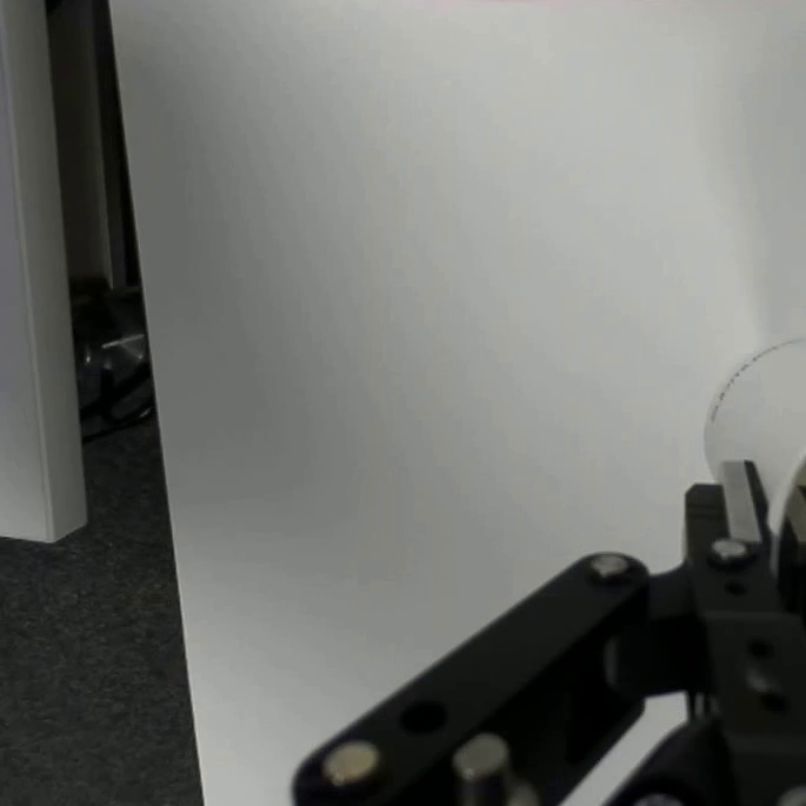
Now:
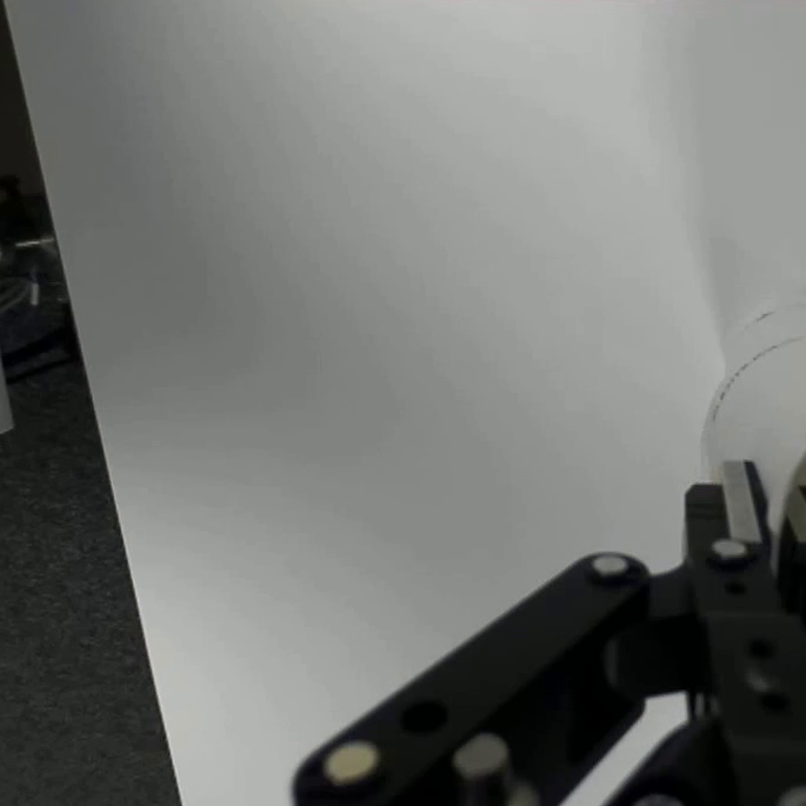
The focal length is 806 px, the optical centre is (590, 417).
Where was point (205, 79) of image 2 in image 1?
[308, 220]
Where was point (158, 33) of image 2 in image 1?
[267, 177]
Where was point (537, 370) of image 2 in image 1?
[598, 494]
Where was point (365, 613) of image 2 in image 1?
hidden
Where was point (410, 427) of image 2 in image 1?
[472, 541]
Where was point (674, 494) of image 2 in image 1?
hidden
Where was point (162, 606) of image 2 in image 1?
[215, 697]
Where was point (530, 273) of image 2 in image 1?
[598, 407]
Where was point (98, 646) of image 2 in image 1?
[87, 692]
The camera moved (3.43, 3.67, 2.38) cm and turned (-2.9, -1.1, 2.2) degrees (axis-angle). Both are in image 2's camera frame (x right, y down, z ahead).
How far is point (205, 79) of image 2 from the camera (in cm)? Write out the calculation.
In image 1: (308, 220)
Lens distortion: small
Without the rotation = (308, 220) rotated by (2.9, 1.1, -2.2) degrees = (313, 188)
Disparity in y = 188 - 79 = 109 px
Pixels from centre = 188 - 417 = -229 px
Depth = (focal length * move down - pixels from centre * move ahead) / disparity = (806 * 3.67 - (-229) * 2.38) / 109 = (2958.02 - (-545.02)) / 109 = 3503.04 / 109 = 32.1 cm
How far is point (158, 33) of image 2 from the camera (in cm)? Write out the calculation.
In image 1: (267, 177)
Lens distortion: small
Without the rotation = (267, 177) rotated by (2.9, 1.1, -2.2) degrees = (270, 146)
Disparity in y = 146 - 33 = 113 px
Pixels from centre = 146 - 417 = -271 px
Depth = (focal length * move down - pixels from centre * move ahead) / disparity = (806 * 3.67 - (-271) * 2.38) / 113 = (2958.02 - (-644.98)) / 113 = 3603 / 113 = 31.9 cm
